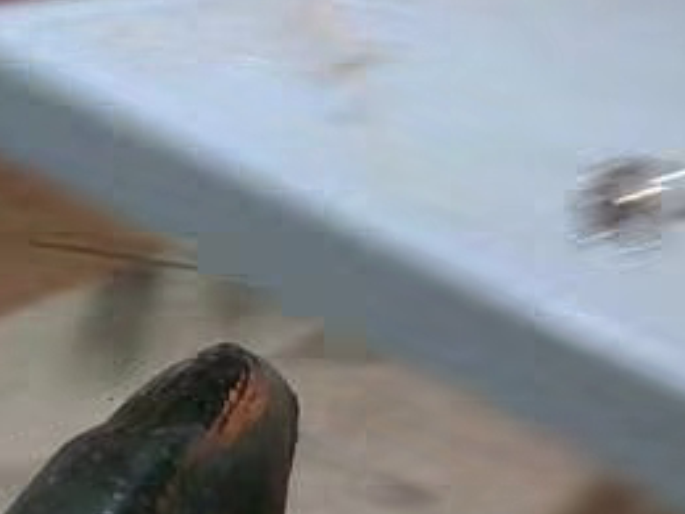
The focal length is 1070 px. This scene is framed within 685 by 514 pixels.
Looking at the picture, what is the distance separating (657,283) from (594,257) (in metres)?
0.022

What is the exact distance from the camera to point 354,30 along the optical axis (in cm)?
49.8

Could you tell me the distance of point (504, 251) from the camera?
0.332 m

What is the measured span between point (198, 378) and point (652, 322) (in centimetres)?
23.7

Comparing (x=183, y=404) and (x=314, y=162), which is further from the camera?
(x=314, y=162)

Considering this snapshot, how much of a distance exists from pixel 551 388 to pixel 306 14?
255mm

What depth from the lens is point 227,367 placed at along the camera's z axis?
0.093m

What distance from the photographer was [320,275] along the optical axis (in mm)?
363

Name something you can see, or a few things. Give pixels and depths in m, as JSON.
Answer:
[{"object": "keys", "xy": [633, 199], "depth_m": 0.374}]

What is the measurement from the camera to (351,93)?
430mm

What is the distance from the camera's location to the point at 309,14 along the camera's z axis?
50.9 centimetres

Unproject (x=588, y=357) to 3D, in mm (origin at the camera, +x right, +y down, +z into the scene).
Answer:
(71, 29, 306)

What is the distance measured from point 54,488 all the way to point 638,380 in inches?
9.69

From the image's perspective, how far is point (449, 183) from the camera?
0.371m

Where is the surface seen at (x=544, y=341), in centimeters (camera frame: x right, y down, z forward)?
(6.0, 2.5, 31.4)

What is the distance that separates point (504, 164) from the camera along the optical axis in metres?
0.388
